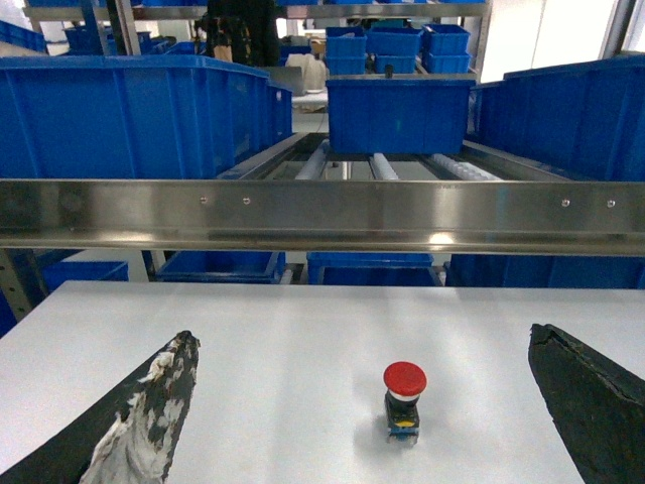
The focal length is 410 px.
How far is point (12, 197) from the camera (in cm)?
52.8
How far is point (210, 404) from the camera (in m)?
0.430
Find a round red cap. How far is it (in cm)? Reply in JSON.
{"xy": [404, 377], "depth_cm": 36.6}
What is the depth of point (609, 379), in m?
0.078
